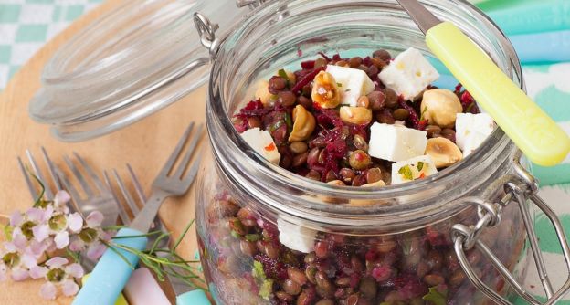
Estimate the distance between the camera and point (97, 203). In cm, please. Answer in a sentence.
I'd estimate 46.0 cm.
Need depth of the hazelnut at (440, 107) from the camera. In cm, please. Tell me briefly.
Roughly 38.9 cm.
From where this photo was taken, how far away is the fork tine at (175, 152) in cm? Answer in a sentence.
The depth is 47.9 cm.
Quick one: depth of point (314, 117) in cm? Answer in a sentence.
Its depth is about 39.4 cm.
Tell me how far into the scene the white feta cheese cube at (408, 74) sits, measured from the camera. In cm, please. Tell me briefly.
Roughly 39.7 cm.
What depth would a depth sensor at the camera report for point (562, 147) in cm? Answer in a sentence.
It's roughly 32.4 cm from the lens.
